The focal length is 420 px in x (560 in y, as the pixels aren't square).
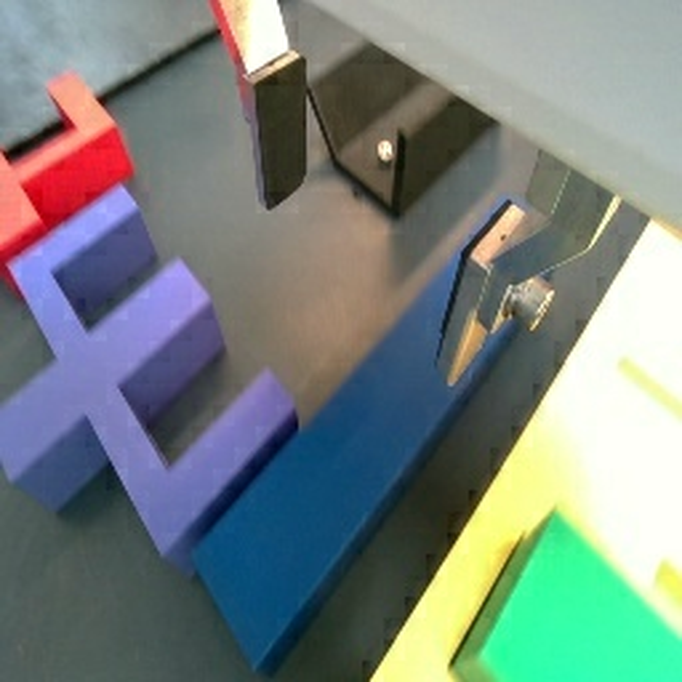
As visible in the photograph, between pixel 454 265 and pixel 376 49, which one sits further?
pixel 376 49

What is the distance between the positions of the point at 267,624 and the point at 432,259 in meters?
0.18

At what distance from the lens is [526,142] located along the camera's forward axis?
0.30 metres

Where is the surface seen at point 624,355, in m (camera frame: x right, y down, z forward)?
(0.113, 0.003, 0.160)

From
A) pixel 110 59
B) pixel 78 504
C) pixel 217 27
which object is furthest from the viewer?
pixel 217 27

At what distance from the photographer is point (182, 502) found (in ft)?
0.53

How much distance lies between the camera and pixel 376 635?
167mm

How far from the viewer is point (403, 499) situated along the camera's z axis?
0.625 ft

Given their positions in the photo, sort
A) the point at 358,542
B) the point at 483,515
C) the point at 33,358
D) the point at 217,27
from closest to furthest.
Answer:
1. the point at 483,515
2. the point at 358,542
3. the point at 33,358
4. the point at 217,27

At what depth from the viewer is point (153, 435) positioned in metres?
0.21

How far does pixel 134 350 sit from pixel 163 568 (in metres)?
0.07

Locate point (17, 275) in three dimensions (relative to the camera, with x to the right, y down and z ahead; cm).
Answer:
(-16.4, -2.7, 21.5)

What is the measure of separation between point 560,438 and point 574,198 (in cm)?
7.8

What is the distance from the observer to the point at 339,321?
0.772 ft

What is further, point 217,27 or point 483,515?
point 217,27

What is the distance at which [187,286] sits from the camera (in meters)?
0.21

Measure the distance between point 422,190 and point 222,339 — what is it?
148mm

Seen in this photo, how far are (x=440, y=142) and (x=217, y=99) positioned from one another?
0.603ft

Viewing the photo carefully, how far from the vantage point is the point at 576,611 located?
0.321 feet

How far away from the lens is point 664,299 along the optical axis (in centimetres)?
17.0

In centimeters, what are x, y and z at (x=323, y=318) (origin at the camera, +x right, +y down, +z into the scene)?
(-0.5, -1.1, 23.7)

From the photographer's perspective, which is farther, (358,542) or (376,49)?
(376,49)

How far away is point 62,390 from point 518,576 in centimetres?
18.9
